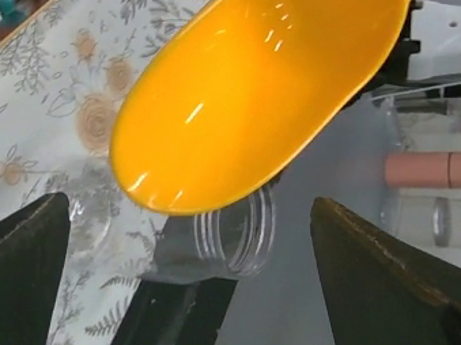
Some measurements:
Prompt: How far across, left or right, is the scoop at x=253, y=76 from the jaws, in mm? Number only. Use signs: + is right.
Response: 22

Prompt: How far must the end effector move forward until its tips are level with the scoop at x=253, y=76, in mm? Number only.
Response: 53

